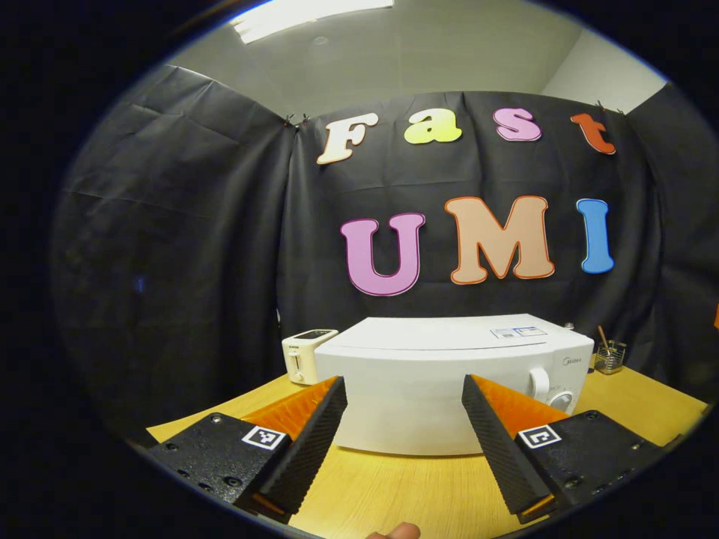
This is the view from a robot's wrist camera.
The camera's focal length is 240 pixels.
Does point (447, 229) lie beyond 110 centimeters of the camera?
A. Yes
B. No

B. No

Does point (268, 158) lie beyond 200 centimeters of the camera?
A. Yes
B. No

B. No

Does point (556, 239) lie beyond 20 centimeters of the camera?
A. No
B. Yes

B. Yes

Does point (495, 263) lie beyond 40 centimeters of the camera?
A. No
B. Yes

B. Yes

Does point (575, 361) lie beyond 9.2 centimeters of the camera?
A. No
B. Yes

B. Yes

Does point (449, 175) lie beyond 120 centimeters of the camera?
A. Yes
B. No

B. No

